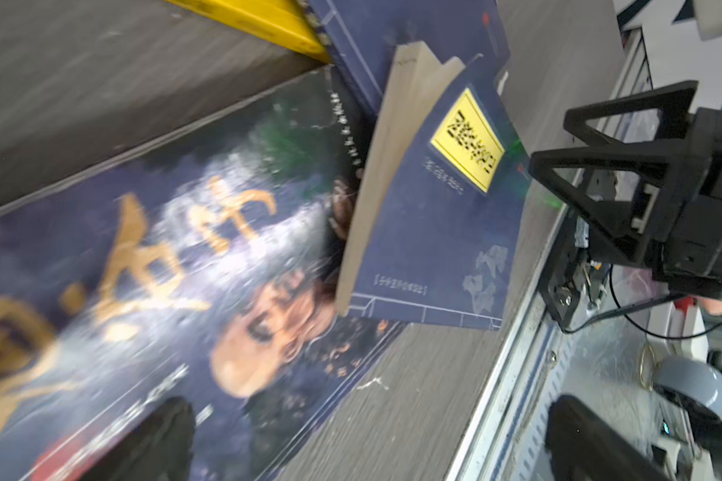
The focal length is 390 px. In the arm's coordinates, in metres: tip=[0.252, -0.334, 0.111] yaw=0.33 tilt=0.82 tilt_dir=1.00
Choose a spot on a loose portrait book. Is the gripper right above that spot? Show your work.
Loose portrait book: pixel (69, 317)
Where the gripper would land: (231, 335)
Gap right in the picture ≈ -0.052 m
Gap up in the picture ≈ 0.017 m
Picture right, in the arm's axes = (cos(yaw), sin(yaw)) = (cos(0.33), sin(0.33)) = (0.946, 0.324)
Picture up, in the arm's axes = (-sin(yaw), cos(yaw)) = (-0.324, 0.946)
Move = gap right * picture right + gap up * picture up = -0.052 * (0.946, 0.324) + 0.017 * (-0.324, 0.946) = (-0.055, -0.001) m
Target = tip + move = (0.252, -0.334) + (-0.055, -0.001) = (0.197, -0.335) m
Distance to move = sqrt((-0.055)^2 + (-0.001)^2) = 0.055 m
Lined up (within 0.02 m)? 0.055 >= 0.02, so no
